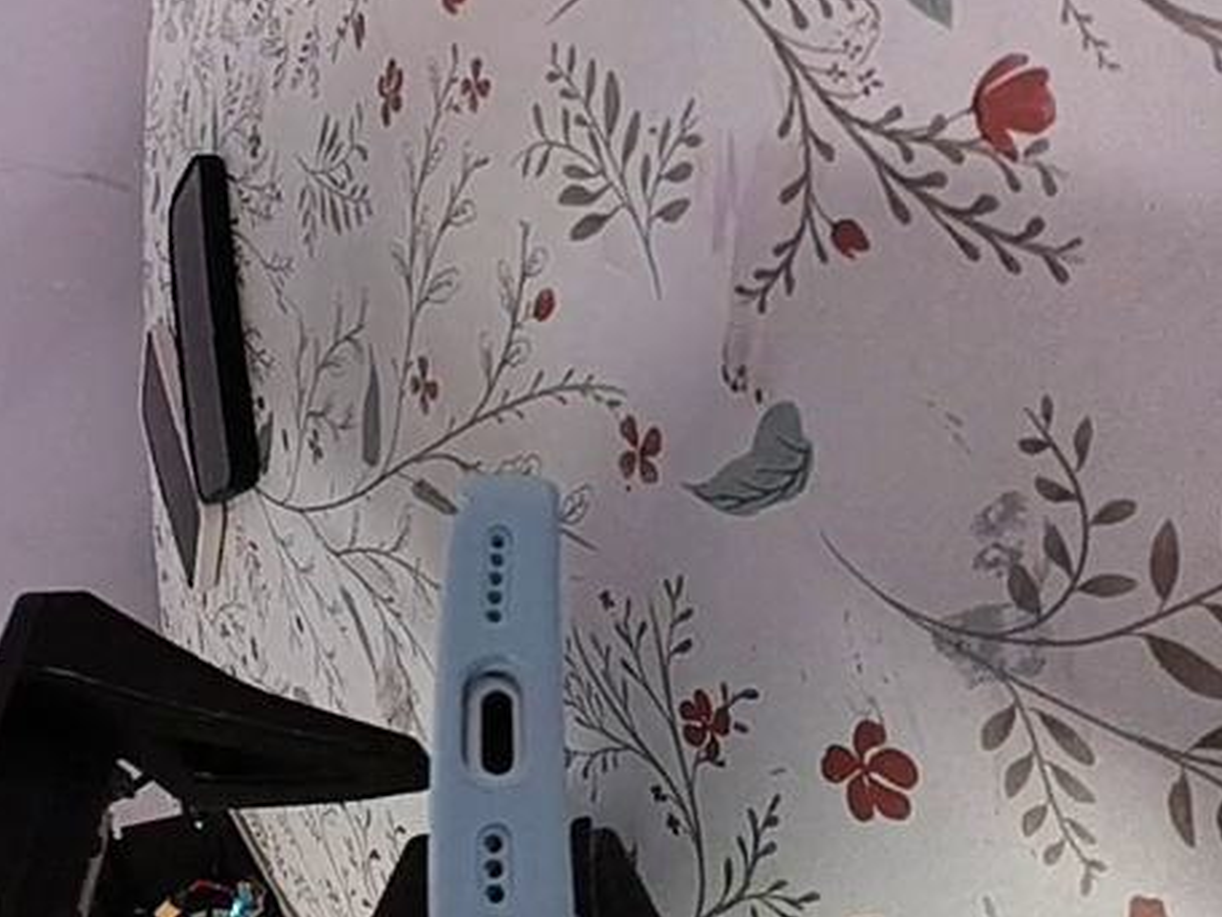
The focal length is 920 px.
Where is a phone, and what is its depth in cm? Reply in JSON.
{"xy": [502, 891], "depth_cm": 6.6}
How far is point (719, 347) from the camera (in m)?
0.14
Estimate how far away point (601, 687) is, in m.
0.17
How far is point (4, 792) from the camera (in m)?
0.14
